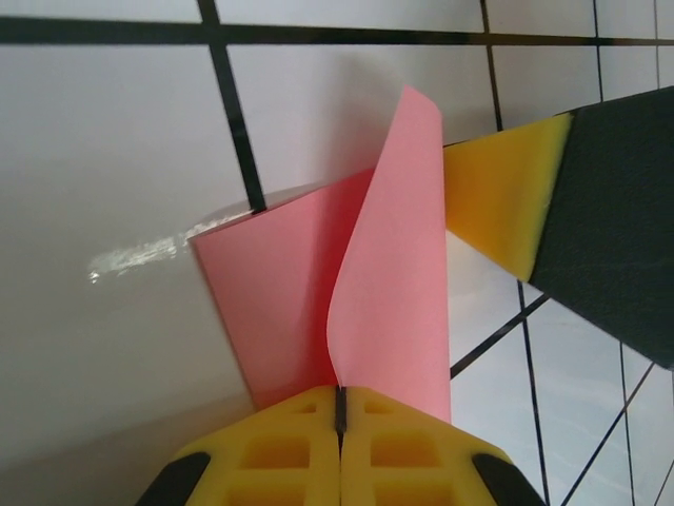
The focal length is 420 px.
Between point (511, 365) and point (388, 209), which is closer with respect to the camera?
point (388, 209)

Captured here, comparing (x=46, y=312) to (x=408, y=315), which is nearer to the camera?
(x=46, y=312)

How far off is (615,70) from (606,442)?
19.8 centimetres

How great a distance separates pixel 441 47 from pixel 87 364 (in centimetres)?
12.1

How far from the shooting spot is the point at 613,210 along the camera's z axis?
80mm

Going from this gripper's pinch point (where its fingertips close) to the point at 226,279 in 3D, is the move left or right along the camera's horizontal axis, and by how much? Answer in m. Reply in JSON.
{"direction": "left", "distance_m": 0.023}

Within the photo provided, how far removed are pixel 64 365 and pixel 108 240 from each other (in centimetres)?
2.1

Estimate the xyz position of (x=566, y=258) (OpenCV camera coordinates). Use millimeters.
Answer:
(48, 1, 85)

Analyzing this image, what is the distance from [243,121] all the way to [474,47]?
9.0 centimetres

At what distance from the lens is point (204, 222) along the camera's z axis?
8.0 cm

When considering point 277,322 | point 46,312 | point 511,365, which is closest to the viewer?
point 46,312

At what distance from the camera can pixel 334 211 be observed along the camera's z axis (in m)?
0.10

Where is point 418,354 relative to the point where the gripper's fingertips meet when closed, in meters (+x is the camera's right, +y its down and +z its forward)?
(0.020, -0.009, 0.013)

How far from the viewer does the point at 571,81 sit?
181 mm

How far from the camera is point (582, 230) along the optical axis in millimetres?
83

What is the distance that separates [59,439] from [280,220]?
0.176ft

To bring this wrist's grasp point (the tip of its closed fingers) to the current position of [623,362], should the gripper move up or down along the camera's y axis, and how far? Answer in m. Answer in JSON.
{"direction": "down", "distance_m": 0.027}

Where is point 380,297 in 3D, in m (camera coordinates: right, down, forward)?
(0.011, 0.010, 0.098)

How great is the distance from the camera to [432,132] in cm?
10.7

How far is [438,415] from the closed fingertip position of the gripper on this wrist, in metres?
0.04

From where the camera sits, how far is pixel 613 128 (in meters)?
0.08

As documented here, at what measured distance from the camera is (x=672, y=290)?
0.08 meters

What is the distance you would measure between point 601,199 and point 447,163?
3.9 cm

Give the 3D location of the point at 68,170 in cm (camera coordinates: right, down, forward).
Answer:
(-4.2, -1.4, 6.6)

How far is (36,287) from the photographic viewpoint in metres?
0.06

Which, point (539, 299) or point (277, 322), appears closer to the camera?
point (277, 322)

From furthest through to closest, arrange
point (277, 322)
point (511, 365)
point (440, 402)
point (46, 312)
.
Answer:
point (511, 365)
point (440, 402)
point (277, 322)
point (46, 312)
